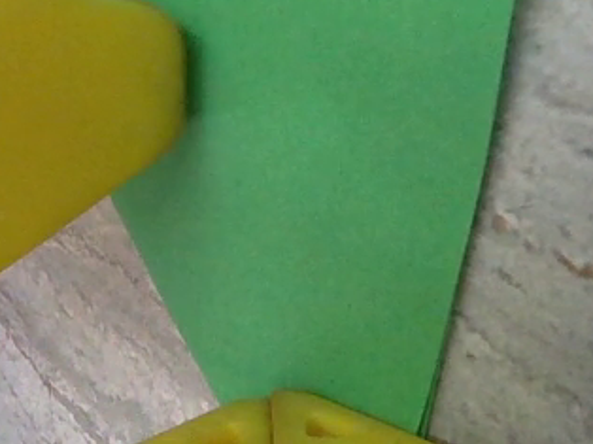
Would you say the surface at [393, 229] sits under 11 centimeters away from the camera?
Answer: Yes
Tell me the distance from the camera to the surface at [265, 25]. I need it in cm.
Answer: 7.7 centimeters
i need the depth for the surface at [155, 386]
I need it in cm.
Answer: 11.4 centimeters
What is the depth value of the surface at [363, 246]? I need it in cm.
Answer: 7.9 centimeters
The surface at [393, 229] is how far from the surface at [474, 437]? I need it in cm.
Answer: 2.4 centimeters
